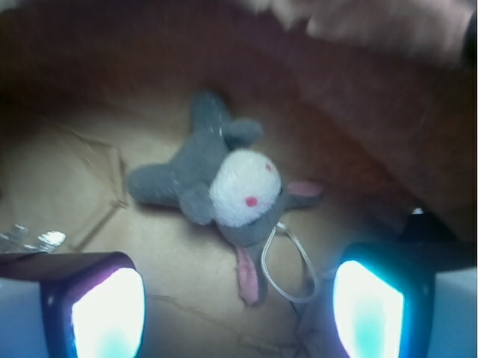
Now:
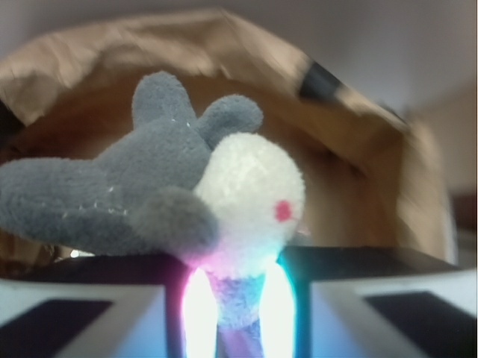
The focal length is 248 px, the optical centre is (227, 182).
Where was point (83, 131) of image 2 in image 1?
[72, 99]
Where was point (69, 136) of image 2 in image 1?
[52, 100]
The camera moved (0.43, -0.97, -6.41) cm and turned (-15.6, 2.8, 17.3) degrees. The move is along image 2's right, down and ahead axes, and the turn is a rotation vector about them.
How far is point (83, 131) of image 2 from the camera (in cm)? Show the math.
Same point in image 1: (72, 99)
Lens distortion: too large to triangulate
Estimated depth: about 16.3 cm
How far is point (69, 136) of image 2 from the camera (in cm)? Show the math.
Same point in image 1: (52, 100)
Lens distortion: too large to triangulate
Estimated depth: about 16.3 cm
